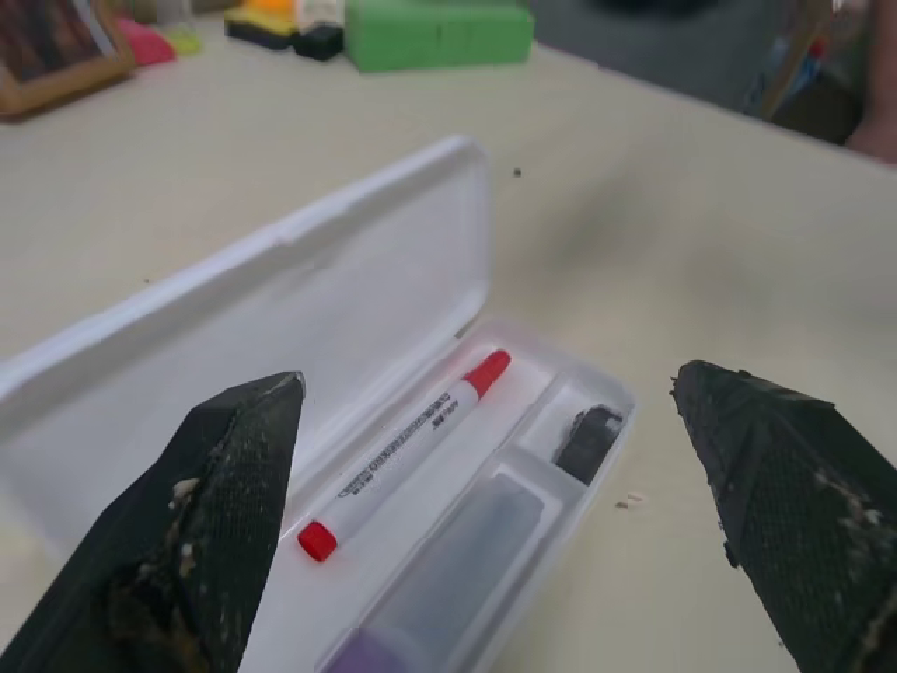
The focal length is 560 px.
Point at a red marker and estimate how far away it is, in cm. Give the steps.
Position in the image: (346, 512)
Edges: (392, 438), (420, 464)
Span in the image = √((420 - 392)² + (464 - 438)²) = 38 px
Real span ≈ 1.6 cm
Distance = focal length × real span / span in the image = 560 × 1.6 / 38 = 23.6 cm
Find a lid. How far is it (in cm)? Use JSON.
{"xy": [346, 293], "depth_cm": 21.5}
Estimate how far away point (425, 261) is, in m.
0.25
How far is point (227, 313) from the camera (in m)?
0.17
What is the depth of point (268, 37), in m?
0.57
